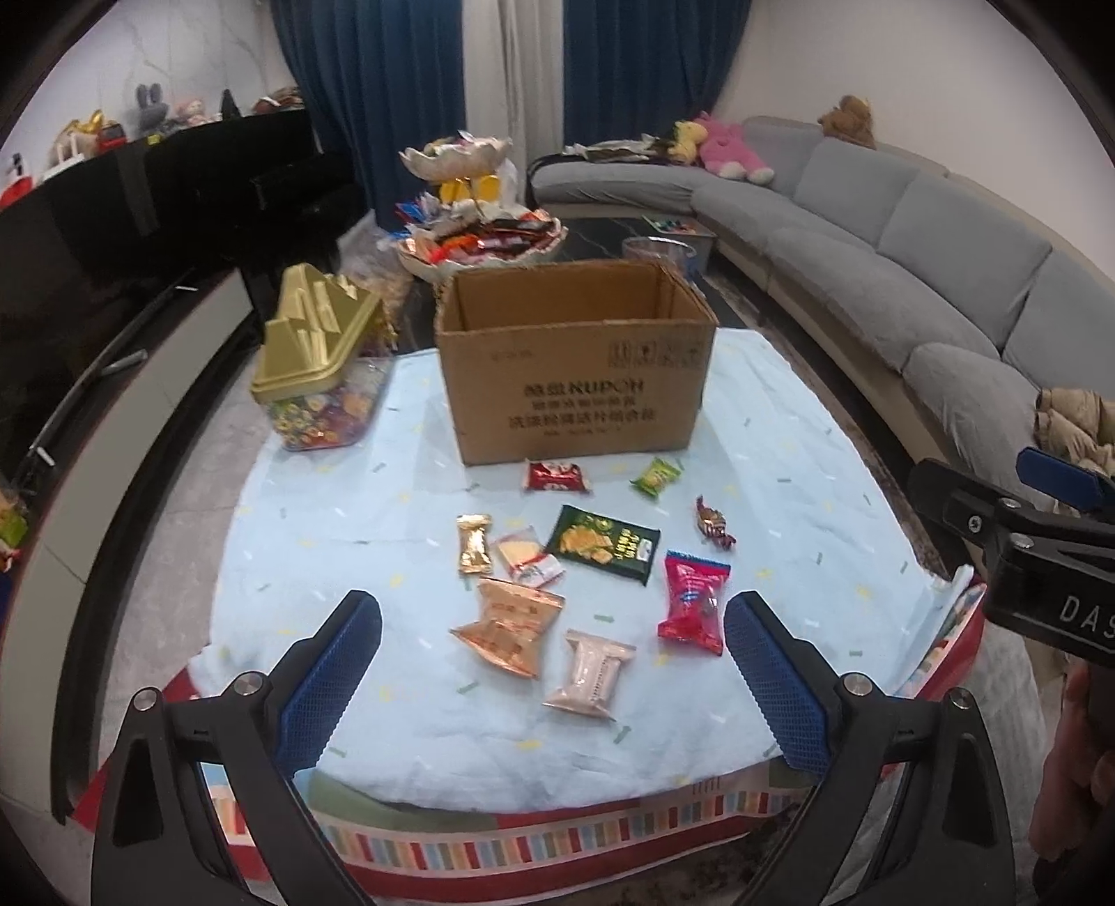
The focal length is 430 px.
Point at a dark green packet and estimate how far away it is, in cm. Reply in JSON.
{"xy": [590, 539], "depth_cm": 35.0}
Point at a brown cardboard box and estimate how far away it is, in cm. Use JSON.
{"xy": [582, 357], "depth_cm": 33.6}
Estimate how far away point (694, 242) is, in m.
1.60
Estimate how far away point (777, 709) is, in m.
0.08
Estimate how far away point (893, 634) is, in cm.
27.2
